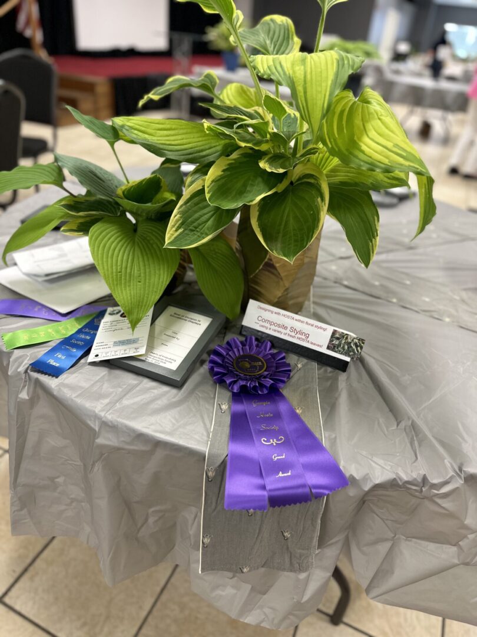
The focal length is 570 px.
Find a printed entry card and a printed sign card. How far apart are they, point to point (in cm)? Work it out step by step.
Printed entry card: pixel (174, 336), depth ≈ 84.8 cm
Printed sign card: pixel (302, 335), depth ≈ 84.8 cm
Offset across the image ≈ 19.0 cm
Depth offset = 84.8 - 84.8 = 0.0 cm
Straight-line distance = sqrt(offset across the image^2 + depth offset^2) = sqrt(19.0^2 + 0.0^2) = 19.0 cm
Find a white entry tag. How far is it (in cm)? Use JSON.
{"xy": [119, 336], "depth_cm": 83.3}
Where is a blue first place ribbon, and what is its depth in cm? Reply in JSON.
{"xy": [69, 349], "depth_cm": 82.5}
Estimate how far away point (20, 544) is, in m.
1.150
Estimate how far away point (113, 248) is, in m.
0.790
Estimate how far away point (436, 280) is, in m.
1.118
